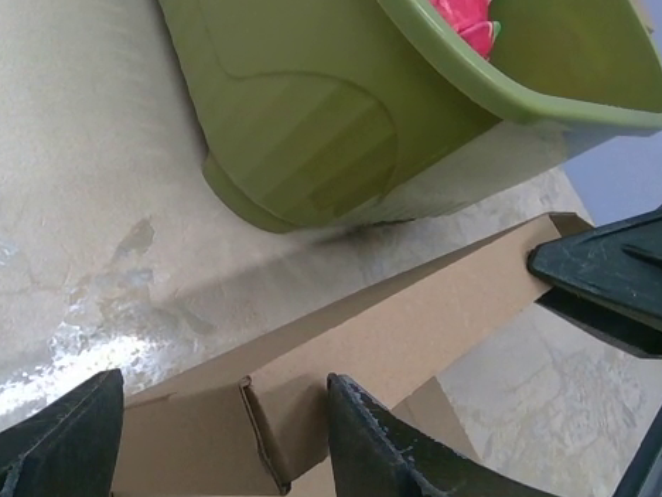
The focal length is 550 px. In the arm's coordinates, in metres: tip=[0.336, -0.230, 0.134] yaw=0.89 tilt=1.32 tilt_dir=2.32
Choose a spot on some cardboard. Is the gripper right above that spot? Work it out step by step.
Cardboard: at (234, 426)
Going straight down, the gripper lands at: (223, 384)
Error right in the picture ≈ 0.004 m
Error up in the picture ≈ -0.011 m
Picture right, in the arm's axes = (cos(yaw), sin(yaw)) = (cos(0.89), sin(0.89)) = (0.629, 0.777)
Picture up, in the arm's axes = (-sin(yaw), cos(yaw)) = (-0.777, 0.629)
Move = error right · picture right + error up · picture up = 0.004 · (0.629, 0.777) + (-0.011) · (-0.777, 0.629) = (0.011, -0.004) m
Target = tip + move = (0.336, -0.230) + (0.011, -0.004) = (0.347, -0.234) m
Distance to move = √(0.011² + (-0.004)²) = 0.012 m
Lined up (within 0.02 m)? 0.012 < 0.02, so yes
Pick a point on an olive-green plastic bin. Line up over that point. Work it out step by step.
Olive-green plastic bin: at (347, 108)
Going straight down, the gripper lands at: (223, 384)
Error right in the picture ≈ 0.061 m
Error up in the picture ≈ 0.133 m
Picture right, in the arm's axes = (cos(yaw), sin(yaw)) = (cos(0.89), sin(0.89)) = (0.629, 0.777)
Picture up, in the arm's axes = (-sin(yaw), cos(yaw)) = (-0.777, 0.629)
Move = error right · picture right + error up · picture up = 0.061 · (0.629, 0.777) + 0.133 · (-0.777, 0.629) = (-0.065, 0.131) m
Target = tip + move = (0.336, -0.230) + (-0.065, 0.131) = (0.271, -0.099) m
Distance to move = √((-0.065)² + 0.131²) = 0.146 m
Lined up before the move (within 0.02 m)? 0.146 ≥ 0.02, so no
